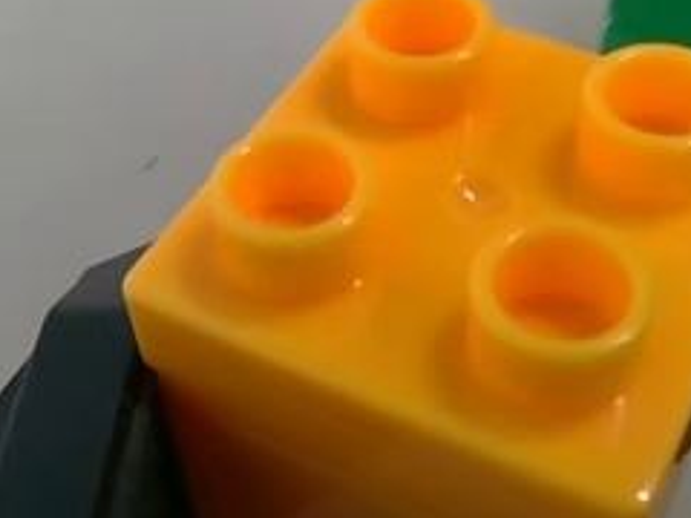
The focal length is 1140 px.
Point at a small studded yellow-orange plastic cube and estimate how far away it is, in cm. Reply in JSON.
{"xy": [436, 315], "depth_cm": 7.0}
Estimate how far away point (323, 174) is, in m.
0.07
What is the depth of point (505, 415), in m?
0.07
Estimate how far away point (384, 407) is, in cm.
6.6
